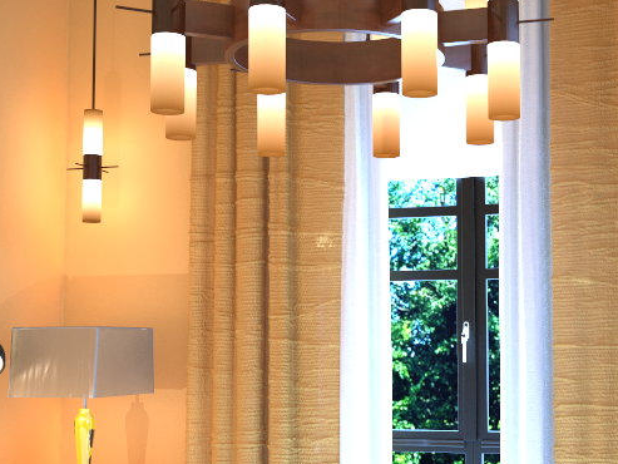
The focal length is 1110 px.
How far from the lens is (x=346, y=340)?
4869mm

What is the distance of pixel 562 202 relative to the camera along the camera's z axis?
15.1 feet

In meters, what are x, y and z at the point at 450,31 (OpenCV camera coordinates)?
(0.38, -0.54, 3.01)

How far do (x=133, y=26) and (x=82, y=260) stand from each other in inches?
46.3

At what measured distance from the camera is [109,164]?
18.3ft

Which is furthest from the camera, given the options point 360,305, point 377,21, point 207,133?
point 207,133

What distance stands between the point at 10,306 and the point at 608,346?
269 cm

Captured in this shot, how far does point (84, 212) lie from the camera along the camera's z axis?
532 centimetres

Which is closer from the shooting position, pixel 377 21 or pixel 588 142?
pixel 377 21

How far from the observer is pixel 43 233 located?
17.9 feet

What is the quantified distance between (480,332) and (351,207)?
844 mm

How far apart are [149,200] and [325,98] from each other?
1055 mm

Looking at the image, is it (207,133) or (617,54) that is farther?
(207,133)

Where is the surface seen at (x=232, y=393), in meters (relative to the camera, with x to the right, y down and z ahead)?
(-0.34, 0.72, 5.01)

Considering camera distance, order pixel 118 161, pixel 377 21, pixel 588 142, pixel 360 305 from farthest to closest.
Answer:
pixel 118 161
pixel 360 305
pixel 588 142
pixel 377 21

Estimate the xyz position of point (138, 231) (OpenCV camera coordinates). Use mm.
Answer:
(-821, -1, 5482)

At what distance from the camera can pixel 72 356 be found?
15.6 feet

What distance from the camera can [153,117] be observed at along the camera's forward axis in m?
5.51

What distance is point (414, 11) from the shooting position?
266cm

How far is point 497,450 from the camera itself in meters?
5.00

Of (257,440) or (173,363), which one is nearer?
(257,440)

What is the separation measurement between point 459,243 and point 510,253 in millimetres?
469

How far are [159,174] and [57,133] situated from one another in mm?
574
